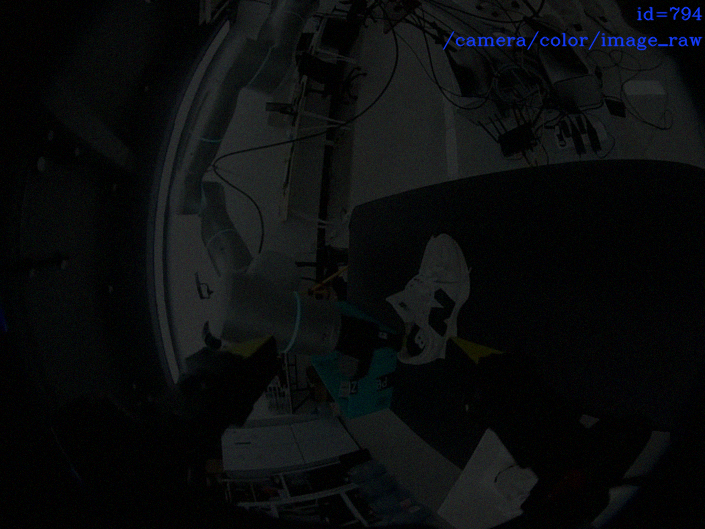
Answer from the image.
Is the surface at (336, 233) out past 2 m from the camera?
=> Yes
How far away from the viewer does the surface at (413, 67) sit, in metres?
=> 1.62 m
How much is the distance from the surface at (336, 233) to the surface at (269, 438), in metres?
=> 3.07 m
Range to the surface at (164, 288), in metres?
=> 2.39 m
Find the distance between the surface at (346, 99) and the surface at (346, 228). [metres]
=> 2.10 m
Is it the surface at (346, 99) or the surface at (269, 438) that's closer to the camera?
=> The surface at (269, 438)
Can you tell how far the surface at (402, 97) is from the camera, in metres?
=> 1.82 m
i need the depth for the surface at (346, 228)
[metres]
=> 2.86 m
